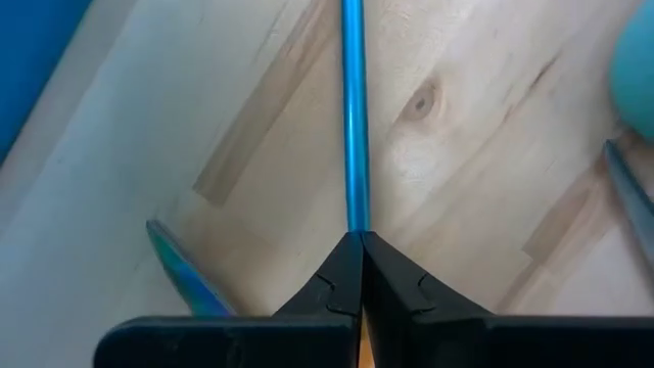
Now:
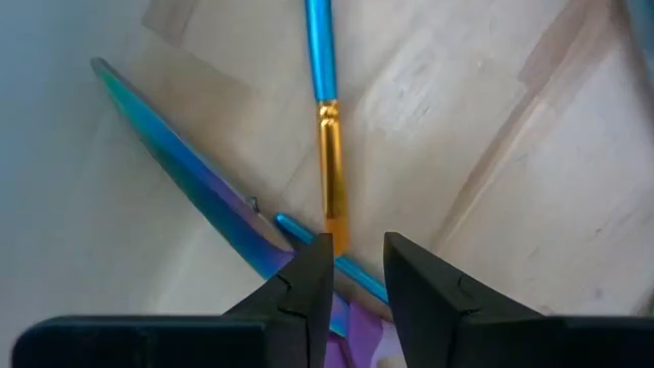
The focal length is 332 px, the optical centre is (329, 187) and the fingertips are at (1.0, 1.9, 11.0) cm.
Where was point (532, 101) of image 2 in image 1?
[537, 269]
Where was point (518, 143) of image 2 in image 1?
[526, 303]
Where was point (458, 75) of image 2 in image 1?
[467, 244]
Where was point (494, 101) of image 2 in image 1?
[500, 268]
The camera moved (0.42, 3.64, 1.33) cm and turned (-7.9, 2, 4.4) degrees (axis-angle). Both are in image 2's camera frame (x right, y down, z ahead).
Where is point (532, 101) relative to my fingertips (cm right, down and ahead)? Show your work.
In image 1: (537, 269)
Lens distortion: small
With the camera's turn undone = (537, 269) rotated by (7.9, -2, -4.4) degrees = (521, 206)
Parallax in y = 206 - 101 = 105 px
Pixels from centre = 206 - 187 = 19 px
Depth = (focal length × move down - pixels from centre × move ahead) / parallax = (332 × 3.64 - 19 × 1.33) / 105 = (1208.48 - 25.27) / 105 = 1183.21 / 105 = 11.3 cm
Right of the camera = (x - centre x) × depth / focal length = (532 - 329) × 11.3 / 332 = 6.9 cm
Down from the camera = (y - centre y) × depth / focal length = (101 - 187) × 11.3 / 332 = -2.9 cm
From the fingertips = (right, down, depth) - fingertips = (6.9, -2.9, 11.3) - (1.0, 1.9, 11.0) = (5.9, -4.8, 0.3) cm
Is that point where the fingertips would close? no
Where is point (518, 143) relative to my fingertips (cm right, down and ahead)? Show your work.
In image 1: (526, 303)
Lens distortion: small
With the camera's turn undone = (526, 303) rotated by (7.9, -2, -4.4) degrees = (510, 238)
Parallax in y = 238 - 143 = 95 px
Pixels from centre = 238 - 187 = 51 px
Depth = (focal length × move down - pixels from centre × move ahead) / parallax = (332 × 3.64 - 51 × 1.33) / 95 = (1208.48 - 67.83) / 95 = 1140.65 / 95 = 12.0 cm
Right of the camera = (x - centre x) × depth / focal length = (518 - 329) × 12.0 / 332 = 6.8 cm
Down from the camera = (y - centre y) × depth / focal length = (143 - 187) × 12.0 / 332 = -1.6 cm
From the fingertips = (right, down, depth) - fingertips = (6.8, -1.6, 12.0) - (1.0, 1.9, 11.0) = (5.8, -3.5, 1.0) cm
Is that point where the fingertips would close? no
